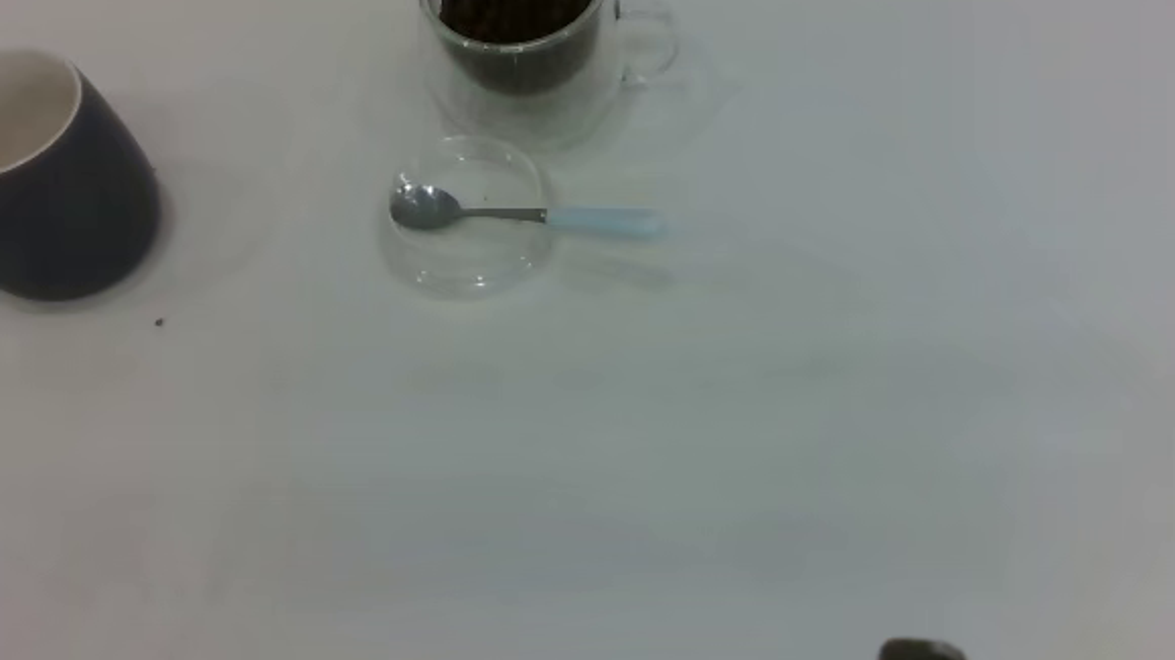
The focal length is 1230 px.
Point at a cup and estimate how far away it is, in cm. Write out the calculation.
Pixel: (63, 195)
Edge pixels: (81, 73), (81, 298)
Apparent span = 298 - 73 = 225 px
Actual span ≈ 10.2 cm
Distance from the camera = focal length * actual span / apparent span = 1230 * 10.2 / 225 = 55.8 cm
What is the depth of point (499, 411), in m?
0.53
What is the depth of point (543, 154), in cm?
59.6
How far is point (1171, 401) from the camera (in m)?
0.51
